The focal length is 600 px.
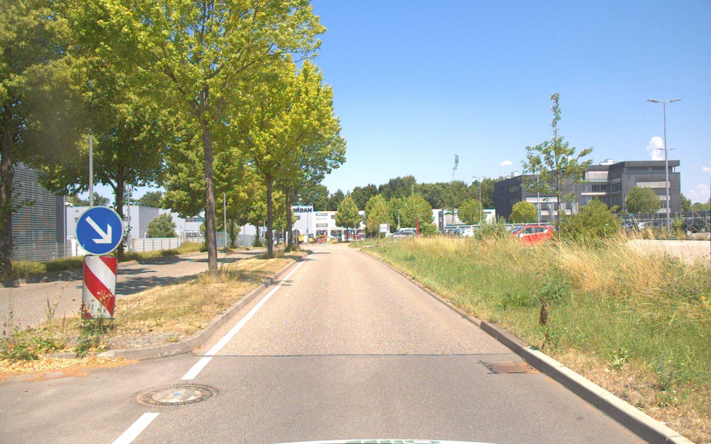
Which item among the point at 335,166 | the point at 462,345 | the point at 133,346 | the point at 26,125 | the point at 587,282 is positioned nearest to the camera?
the point at 133,346

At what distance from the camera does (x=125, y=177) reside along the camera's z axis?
88.0 feet

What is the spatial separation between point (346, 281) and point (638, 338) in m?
11.3

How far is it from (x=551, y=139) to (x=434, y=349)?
10791mm

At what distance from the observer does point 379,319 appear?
9835mm

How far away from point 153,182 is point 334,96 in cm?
1017

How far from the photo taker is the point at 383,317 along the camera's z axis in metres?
10.1

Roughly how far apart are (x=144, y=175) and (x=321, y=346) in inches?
931

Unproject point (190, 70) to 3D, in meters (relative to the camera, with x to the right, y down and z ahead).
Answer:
(-3.69, -3.05, 12.94)

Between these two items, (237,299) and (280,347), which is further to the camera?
(237,299)

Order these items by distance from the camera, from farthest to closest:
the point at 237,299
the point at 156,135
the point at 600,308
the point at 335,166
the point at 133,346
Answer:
the point at 335,166
the point at 156,135
the point at 237,299
the point at 600,308
the point at 133,346

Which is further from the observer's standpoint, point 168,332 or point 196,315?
point 196,315

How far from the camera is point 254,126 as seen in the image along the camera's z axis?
84.0 feet

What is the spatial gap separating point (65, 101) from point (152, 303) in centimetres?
832

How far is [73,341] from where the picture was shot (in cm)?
706

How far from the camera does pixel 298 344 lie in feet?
25.9

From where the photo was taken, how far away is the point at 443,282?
563 inches

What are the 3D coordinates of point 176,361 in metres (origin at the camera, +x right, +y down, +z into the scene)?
(-2.15, 1.58, 6.93)

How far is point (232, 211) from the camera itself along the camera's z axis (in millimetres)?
53754

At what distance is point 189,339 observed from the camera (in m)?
7.54

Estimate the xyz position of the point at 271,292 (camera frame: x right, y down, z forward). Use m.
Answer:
(-2.16, 1.69, 14.39)

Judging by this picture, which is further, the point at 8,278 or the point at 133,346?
the point at 8,278

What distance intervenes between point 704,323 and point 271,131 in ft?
67.5
